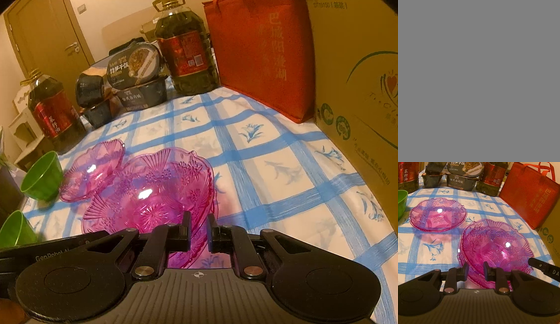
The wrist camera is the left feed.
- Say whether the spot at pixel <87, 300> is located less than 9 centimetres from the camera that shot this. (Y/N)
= Y
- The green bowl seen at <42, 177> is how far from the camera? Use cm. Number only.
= 31.8
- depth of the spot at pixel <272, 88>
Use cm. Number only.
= 35.1
